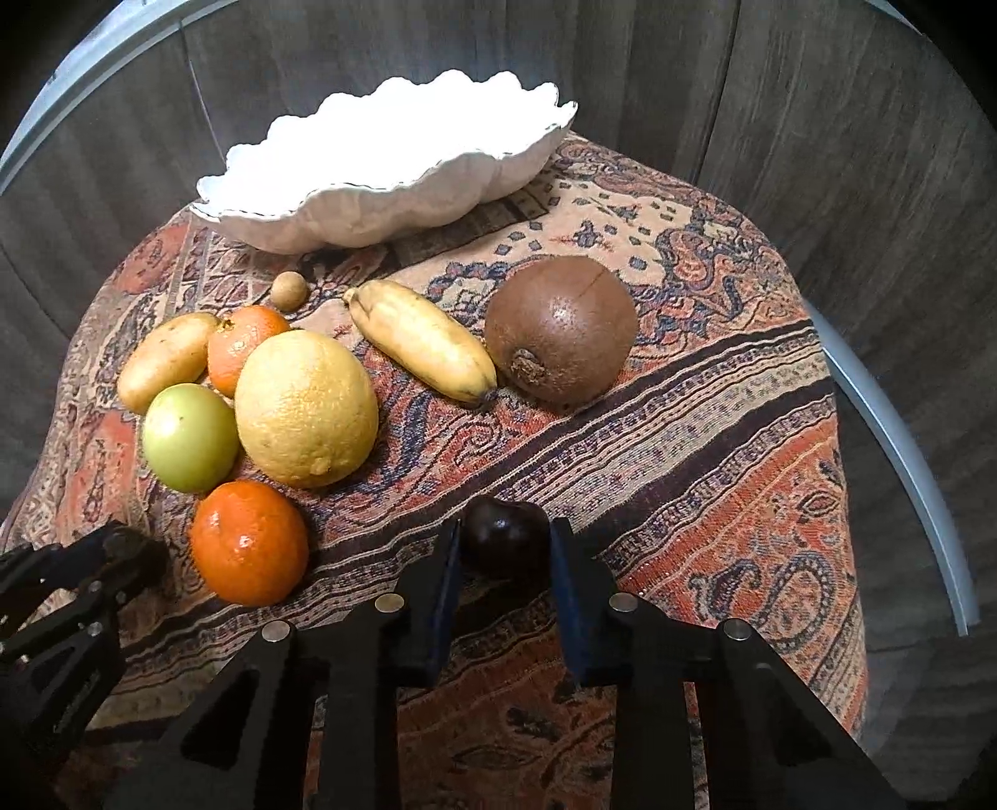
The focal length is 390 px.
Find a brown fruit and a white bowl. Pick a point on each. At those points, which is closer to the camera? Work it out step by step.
Brown fruit: at (562, 319), depth ≈ 12.4 cm
White bowl: at (403, 159), depth ≈ 27.3 cm
Depths: 12.4 < 27.3
Closer: brown fruit
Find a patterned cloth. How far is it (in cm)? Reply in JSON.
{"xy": [704, 479], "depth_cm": 13.8}
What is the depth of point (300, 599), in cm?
11.8
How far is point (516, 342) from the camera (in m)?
0.130
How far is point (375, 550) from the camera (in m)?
0.129
